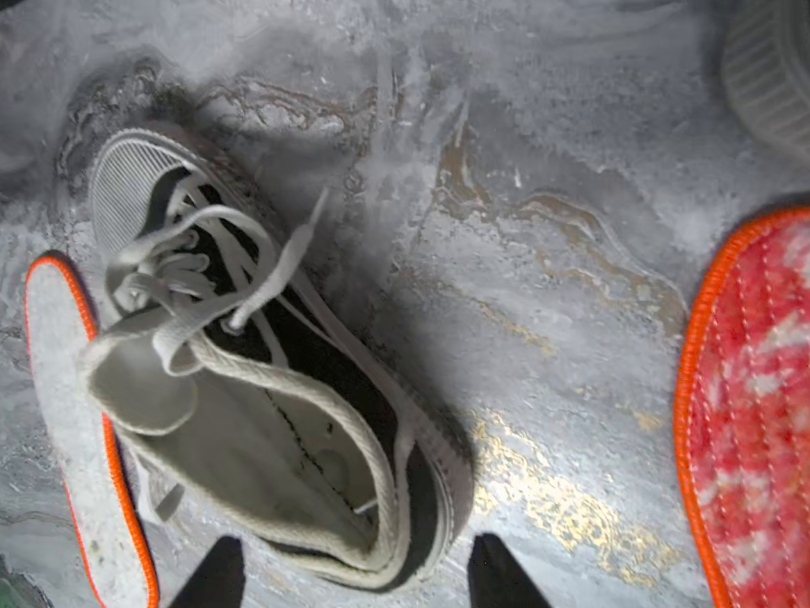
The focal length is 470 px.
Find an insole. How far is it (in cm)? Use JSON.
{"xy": [58, 314], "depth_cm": 31.3}
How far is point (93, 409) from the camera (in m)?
0.311
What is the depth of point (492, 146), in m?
0.199
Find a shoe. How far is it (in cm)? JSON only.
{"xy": [359, 508], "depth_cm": 20.7}
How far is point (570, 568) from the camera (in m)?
0.211
